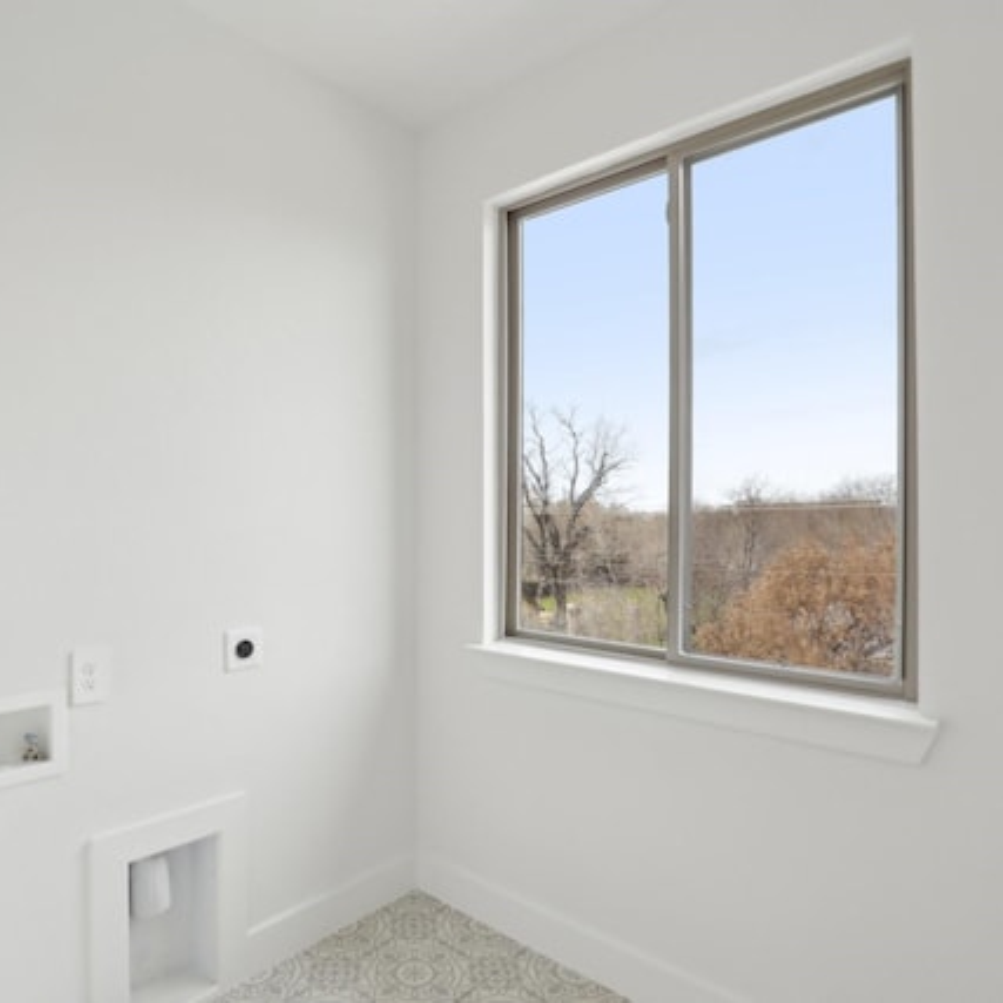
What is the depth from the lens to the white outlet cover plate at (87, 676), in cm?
173.1
